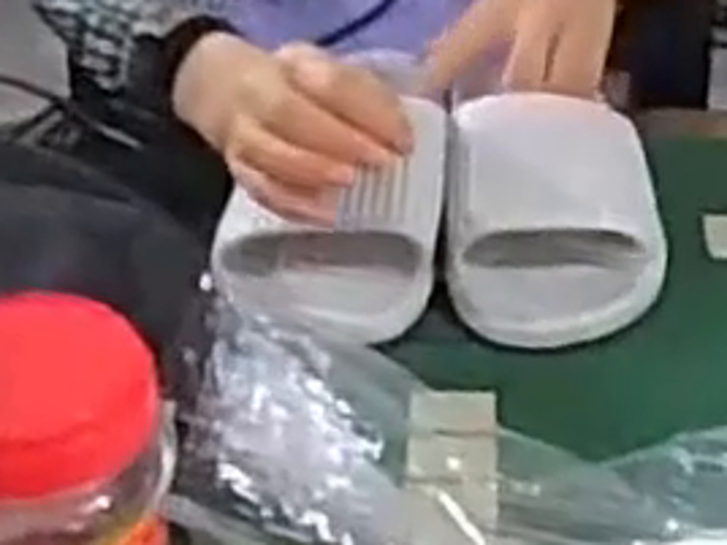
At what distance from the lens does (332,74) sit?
78.4 cm

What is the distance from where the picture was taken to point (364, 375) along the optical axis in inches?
28.20

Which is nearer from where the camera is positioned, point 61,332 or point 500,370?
point 61,332

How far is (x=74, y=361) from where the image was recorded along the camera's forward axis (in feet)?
1.931

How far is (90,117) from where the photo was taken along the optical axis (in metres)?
0.968

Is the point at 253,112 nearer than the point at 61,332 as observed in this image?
No

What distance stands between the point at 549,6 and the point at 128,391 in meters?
0.399

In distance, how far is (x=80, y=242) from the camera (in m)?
0.735

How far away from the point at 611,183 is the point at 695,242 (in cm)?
6.6

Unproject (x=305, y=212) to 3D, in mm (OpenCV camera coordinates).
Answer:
(-26, -27, 813)

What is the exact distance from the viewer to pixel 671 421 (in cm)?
76.6

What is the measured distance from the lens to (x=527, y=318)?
0.828 m

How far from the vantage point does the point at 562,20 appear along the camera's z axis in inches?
35.53

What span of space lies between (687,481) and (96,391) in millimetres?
265

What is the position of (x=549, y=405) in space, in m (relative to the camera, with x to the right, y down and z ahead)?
(0.083, 0.060, 0.780)

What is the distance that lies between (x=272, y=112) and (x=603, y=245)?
17.5cm

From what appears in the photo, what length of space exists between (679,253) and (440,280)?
0.127 meters

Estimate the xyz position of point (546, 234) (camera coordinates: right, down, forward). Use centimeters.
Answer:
(8.8, -1.8, 83.9)

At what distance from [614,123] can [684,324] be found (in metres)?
0.117

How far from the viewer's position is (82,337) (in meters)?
0.600
